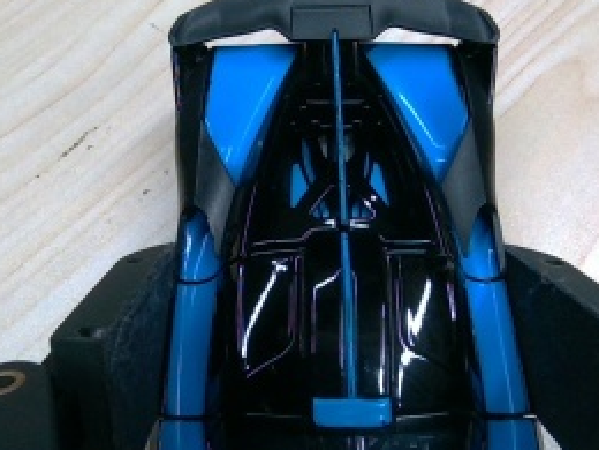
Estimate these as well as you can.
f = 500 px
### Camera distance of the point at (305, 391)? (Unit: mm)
76mm

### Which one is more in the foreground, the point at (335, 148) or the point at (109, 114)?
The point at (335, 148)

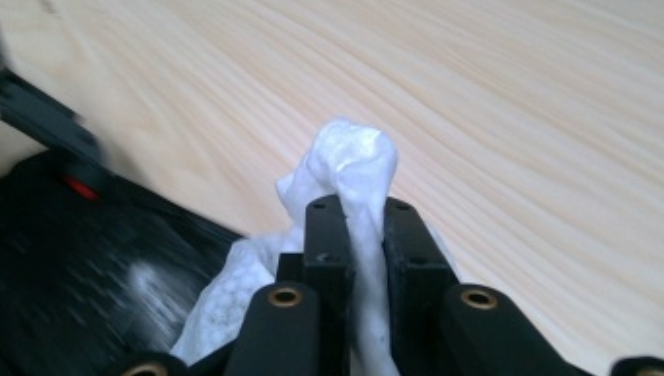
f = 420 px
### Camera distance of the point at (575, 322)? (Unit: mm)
151mm

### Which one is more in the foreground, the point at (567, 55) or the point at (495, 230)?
The point at (495, 230)

